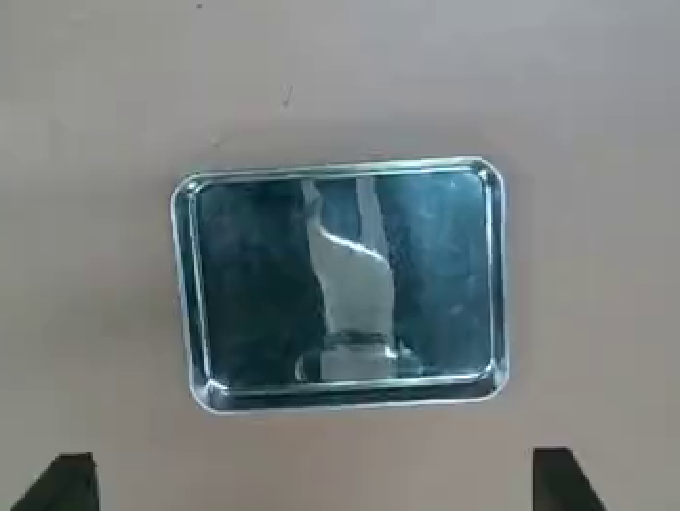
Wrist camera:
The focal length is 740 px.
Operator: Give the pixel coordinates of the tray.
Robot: (340, 290)
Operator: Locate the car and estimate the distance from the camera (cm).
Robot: I don't see the car anywhere in the frame.
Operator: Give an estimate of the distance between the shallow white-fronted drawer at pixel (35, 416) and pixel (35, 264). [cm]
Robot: I'd need a view that shows the shallow white-fronted drawer, and this one doesn't.
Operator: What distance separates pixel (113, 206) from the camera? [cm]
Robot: 61 centimetres
